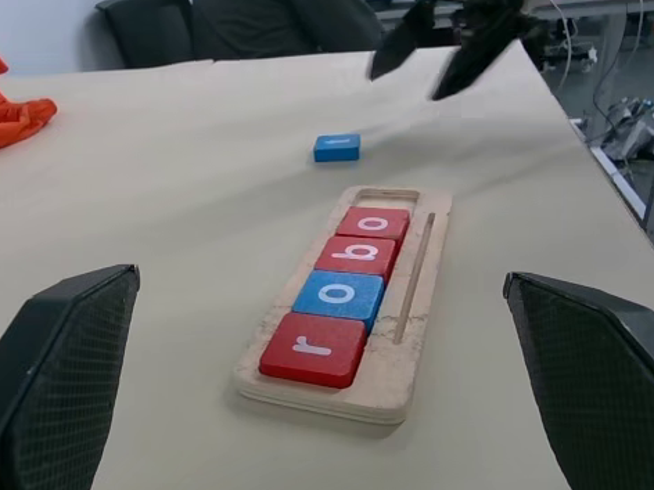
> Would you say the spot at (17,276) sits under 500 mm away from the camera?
yes
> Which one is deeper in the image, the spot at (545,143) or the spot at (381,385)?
spot at (545,143)
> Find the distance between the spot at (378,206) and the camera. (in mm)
285
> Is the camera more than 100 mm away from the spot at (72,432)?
no
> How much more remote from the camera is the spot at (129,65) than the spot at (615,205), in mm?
777
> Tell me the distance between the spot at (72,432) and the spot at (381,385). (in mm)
113
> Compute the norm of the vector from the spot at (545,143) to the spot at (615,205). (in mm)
88
